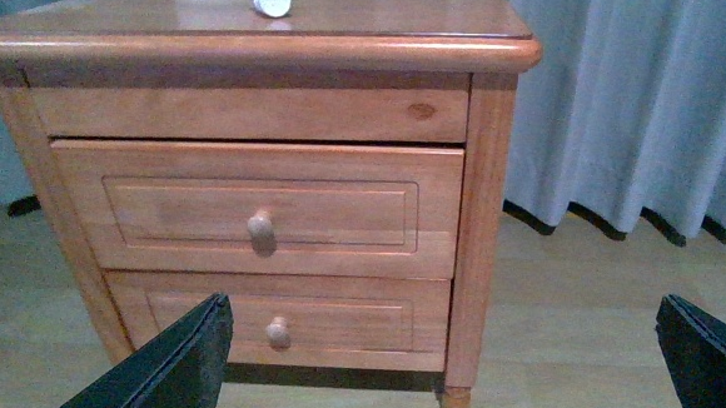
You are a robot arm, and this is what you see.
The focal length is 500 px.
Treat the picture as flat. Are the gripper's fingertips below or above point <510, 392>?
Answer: In the picture, the gripper's fingertips are above point <510, 392>.
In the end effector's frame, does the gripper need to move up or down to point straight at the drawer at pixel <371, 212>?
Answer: Move down.
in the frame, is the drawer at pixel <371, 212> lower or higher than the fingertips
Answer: The drawer at pixel <371, 212> is higher in the frame.
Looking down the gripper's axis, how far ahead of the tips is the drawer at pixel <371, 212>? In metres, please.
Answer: 0.331 m more.
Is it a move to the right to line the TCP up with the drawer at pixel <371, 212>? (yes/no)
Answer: no
